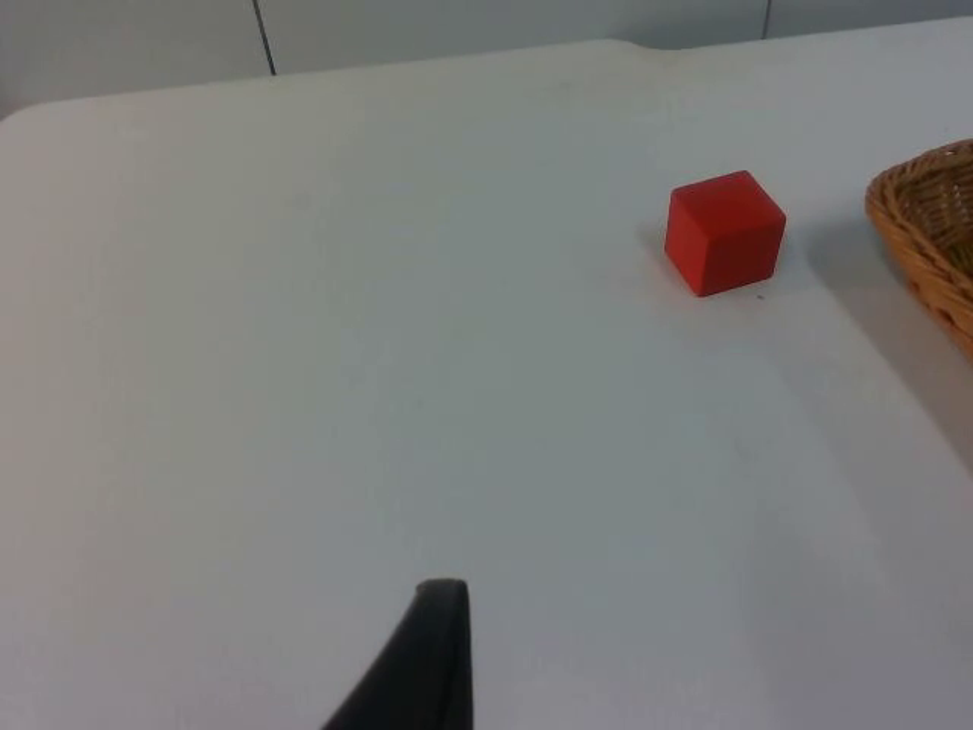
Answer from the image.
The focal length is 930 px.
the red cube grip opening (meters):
0.07
